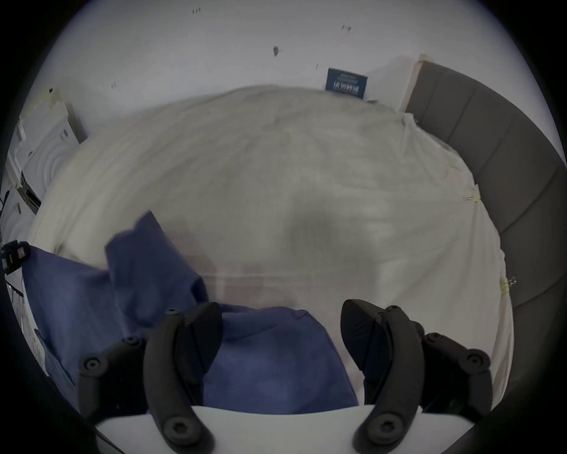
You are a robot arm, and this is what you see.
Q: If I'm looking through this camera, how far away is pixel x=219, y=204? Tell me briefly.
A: 7.0 inches or so.
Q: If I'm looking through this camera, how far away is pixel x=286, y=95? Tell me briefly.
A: 15.9 inches or so.
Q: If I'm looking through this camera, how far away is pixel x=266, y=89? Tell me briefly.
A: 17.5 inches or so.
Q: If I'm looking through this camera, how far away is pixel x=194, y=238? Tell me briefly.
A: 6.1 inches or so.
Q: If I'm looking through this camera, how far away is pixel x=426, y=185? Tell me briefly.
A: 8.2 inches or so.
